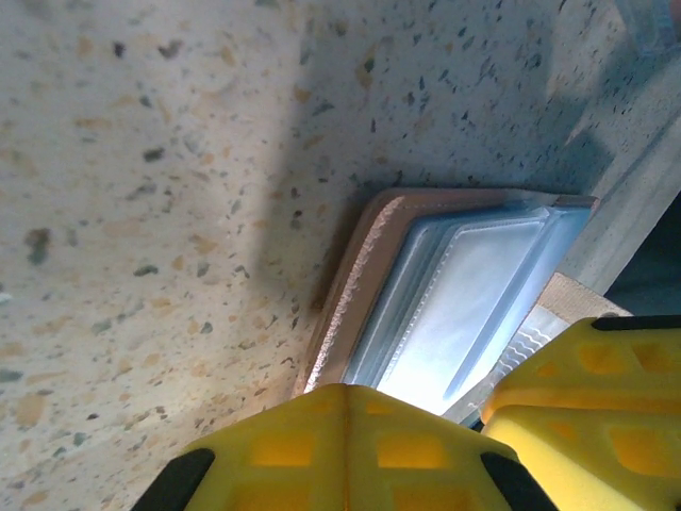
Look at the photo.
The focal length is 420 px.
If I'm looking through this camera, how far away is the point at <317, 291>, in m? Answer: approx. 0.083 metres
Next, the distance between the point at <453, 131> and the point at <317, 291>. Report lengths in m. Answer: approx. 0.043 metres
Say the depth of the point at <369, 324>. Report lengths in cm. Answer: approx. 9.1 centimetres
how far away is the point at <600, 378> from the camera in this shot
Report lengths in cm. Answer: approx. 10.2 centimetres
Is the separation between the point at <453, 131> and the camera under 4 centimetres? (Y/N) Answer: N
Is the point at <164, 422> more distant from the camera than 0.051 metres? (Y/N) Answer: Y
